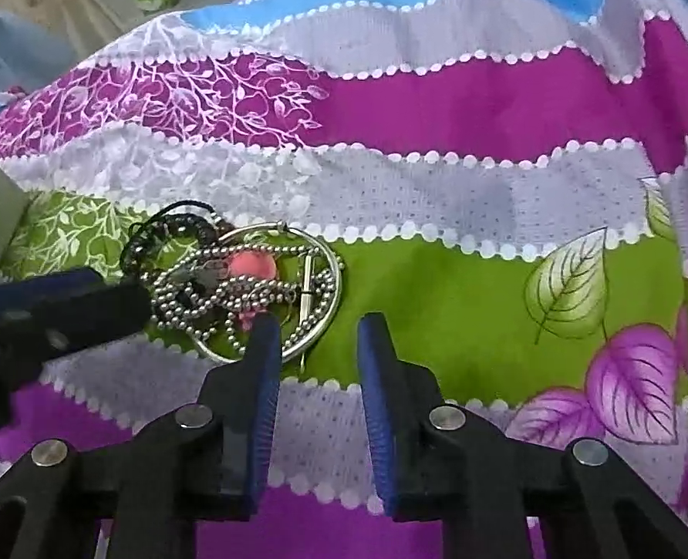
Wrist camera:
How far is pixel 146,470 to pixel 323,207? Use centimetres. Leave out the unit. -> 15.4
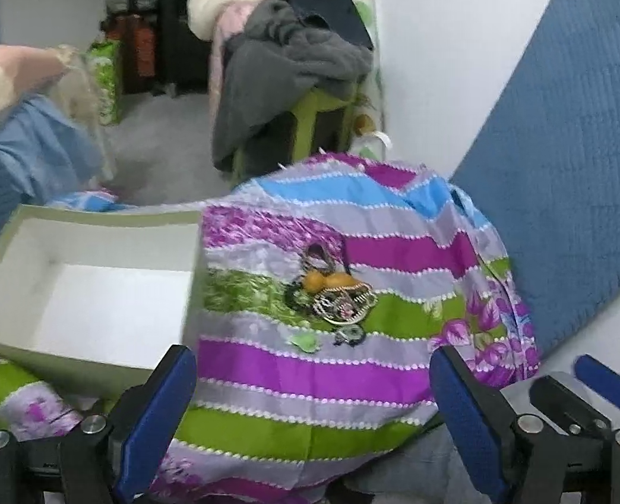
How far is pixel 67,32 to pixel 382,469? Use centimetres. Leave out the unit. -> 258.5
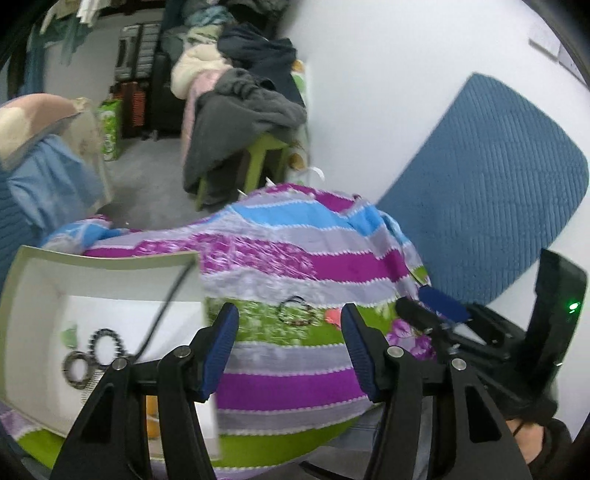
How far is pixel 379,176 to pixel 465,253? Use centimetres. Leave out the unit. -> 33.4
